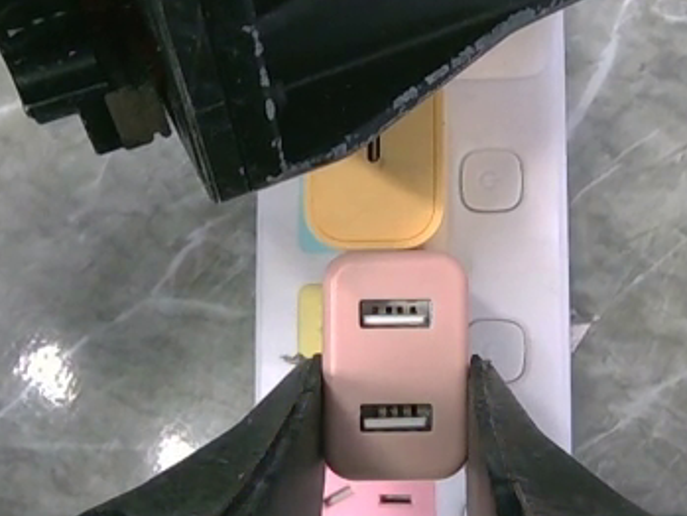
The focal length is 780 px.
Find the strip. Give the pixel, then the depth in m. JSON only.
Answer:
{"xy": [528, 268], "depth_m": 0.175}

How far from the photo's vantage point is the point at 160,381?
23.1 cm

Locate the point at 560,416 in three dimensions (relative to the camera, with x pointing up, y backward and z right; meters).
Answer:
(-0.036, -0.170, 0.049)

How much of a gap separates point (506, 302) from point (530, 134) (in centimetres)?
4.0

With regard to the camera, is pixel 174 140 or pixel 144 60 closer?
pixel 144 60

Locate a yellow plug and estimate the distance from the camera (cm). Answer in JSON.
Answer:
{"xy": [371, 195], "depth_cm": 14.8}

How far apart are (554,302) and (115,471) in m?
0.139

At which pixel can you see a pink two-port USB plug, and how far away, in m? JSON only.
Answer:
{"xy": [394, 365], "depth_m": 0.134}

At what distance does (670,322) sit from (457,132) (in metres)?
0.081

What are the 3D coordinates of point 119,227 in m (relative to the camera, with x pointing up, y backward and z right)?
(0.009, -0.239, -0.066)

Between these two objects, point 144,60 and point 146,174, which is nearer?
point 144,60

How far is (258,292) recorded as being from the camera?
0.191 m

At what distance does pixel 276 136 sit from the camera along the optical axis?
100 millimetres

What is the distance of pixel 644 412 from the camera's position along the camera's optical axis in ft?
0.668

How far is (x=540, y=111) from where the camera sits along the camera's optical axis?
18.1cm

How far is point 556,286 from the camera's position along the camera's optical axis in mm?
173

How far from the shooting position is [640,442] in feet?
0.666

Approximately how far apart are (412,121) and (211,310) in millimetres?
106

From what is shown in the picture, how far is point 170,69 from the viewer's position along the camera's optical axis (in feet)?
0.302

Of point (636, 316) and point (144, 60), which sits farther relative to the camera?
point (636, 316)
